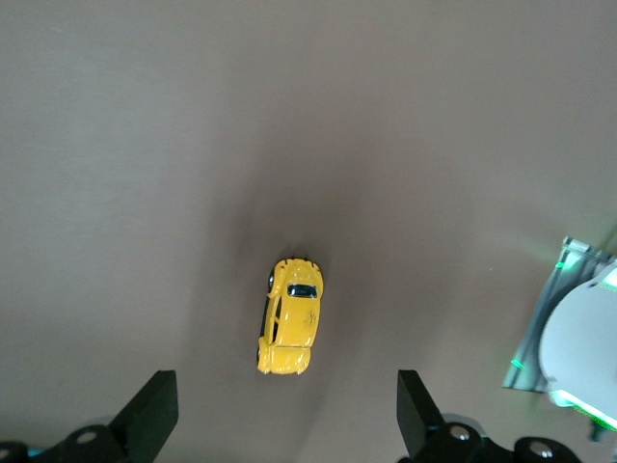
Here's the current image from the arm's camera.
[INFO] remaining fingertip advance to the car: 13.8cm
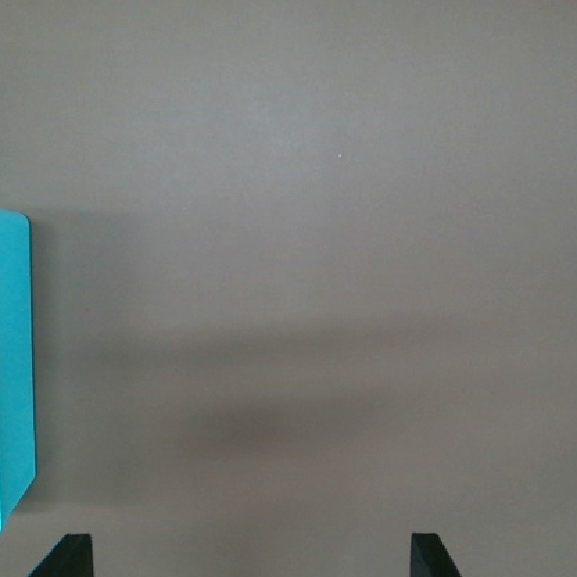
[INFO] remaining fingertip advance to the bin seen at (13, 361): 36.0cm
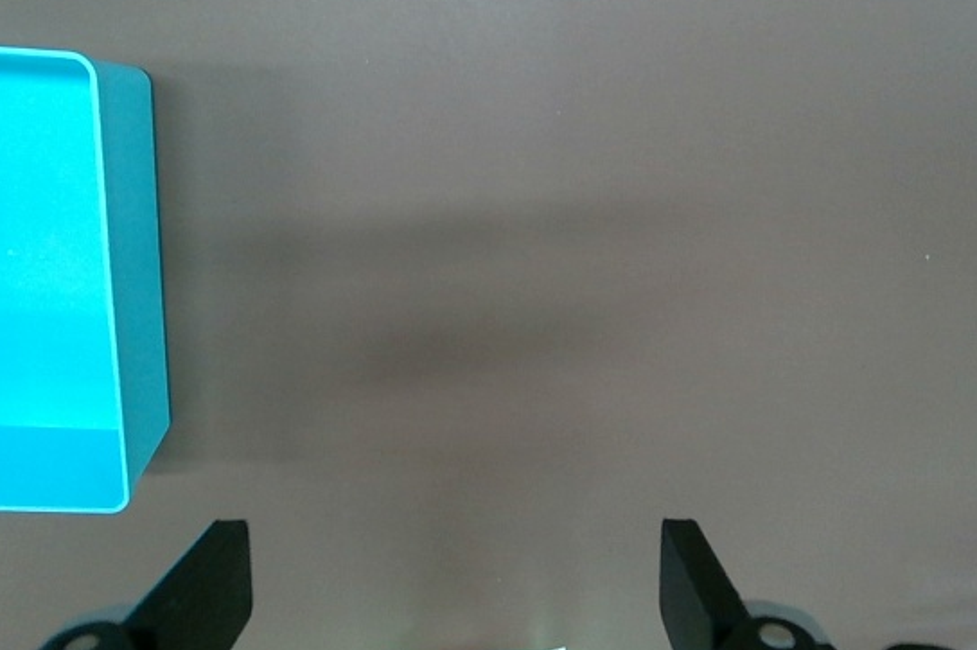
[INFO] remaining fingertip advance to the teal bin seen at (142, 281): 34.3cm
